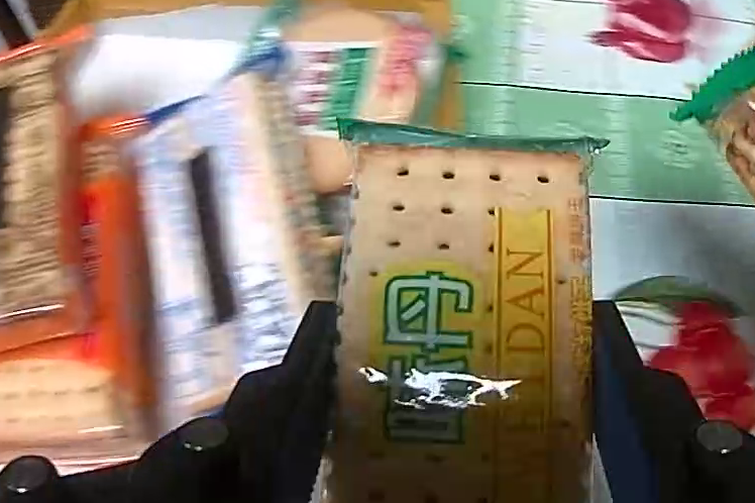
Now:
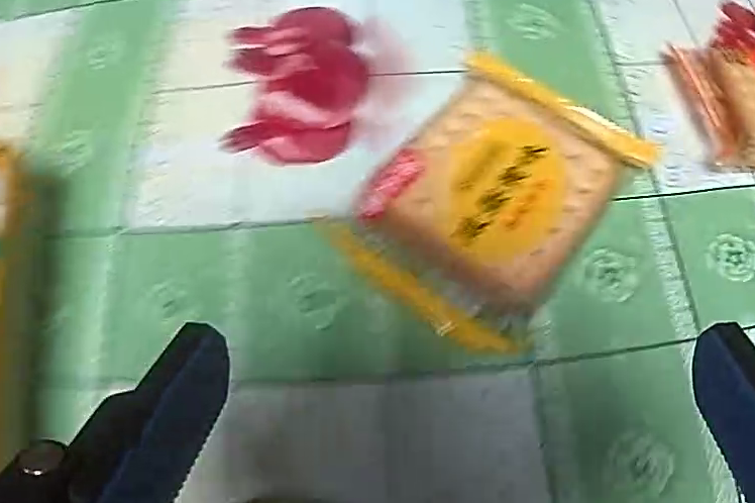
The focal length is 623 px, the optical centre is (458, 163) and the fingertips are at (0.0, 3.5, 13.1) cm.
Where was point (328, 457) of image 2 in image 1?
[701, 259]
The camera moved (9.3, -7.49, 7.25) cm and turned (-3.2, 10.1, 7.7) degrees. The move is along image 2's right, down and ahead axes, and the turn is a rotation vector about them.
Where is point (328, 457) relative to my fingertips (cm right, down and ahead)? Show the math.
Same point in image 1: (701, 259)
Lens distortion: too large to triangulate
Depth ≈ 16.6 cm
Right of the camera ≈ -3.8 cm
Down from the camera ≈ 8.6 cm
Offset = (right, down, depth) − fingertips = (-3.8, 8.6, 16.6) − (0.0, 3.5, 13.1) = (-3.8, 5.1, 3.5) cm
If I closed now, would that point be between the fingertips? no
